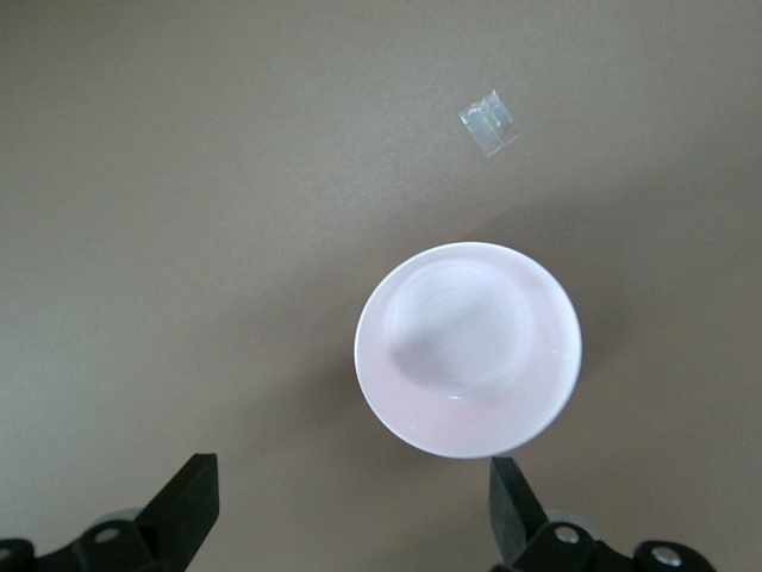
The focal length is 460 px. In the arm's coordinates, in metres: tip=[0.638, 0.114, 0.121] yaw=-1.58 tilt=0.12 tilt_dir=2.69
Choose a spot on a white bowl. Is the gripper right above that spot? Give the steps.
White bowl: pixel (469, 339)
Going straight down, the gripper lands at: (376, 361)
Offset right in the image ≈ 0.057 m
Offset up in the image ≈ 0.007 m
Image right, in the arm's axes = (cos(yaw), sin(yaw)) = (cos(-1.58), sin(-1.58)) = (-0.009, -1.000)
Image up, in the arm's axes = (-sin(yaw), cos(yaw)) = (1.000, -0.009)
Move = offset right · image right + offset up · image up = 0.057 · (-0.009, -1.000) + 0.007 · (1.000, -0.009) = (0.006, -0.057) m
Target = tip + move = (0.638, 0.114) + (0.006, -0.057) = (0.644, 0.057) m
Distance to move = √(0.006² + (-0.057)²) = 0.057 m
Lined up (within 0.02 m)? 0.057 ≥ 0.02, so no
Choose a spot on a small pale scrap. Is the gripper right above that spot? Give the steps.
Small pale scrap: pixel (488, 119)
Going straight down, the gripper lands at: (376, 361)
Offset right in the image ≈ 0.067 m
Offset up in the image ≈ 0.138 m
Image right, in the arm's axes = (cos(yaw), sin(yaw)) = (cos(-1.58), sin(-1.58)) = (-0.009, -1.000)
Image up, in the arm's axes = (-sin(yaw), cos(yaw)) = (1.000, -0.009)
Move = offset right · image right + offset up · image up = 0.067 · (-0.009, -1.000) + 0.138 · (1.000, -0.009) = (0.137, -0.068) m
Target = tip + move = (0.638, 0.114) + (0.137, -0.068) = (0.775, 0.046) m
Distance to move = √(0.137² + (-0.068)²) = 0.153 m
Lined up (within 0.02 m)? 0.153 ≥ 0.02, so no
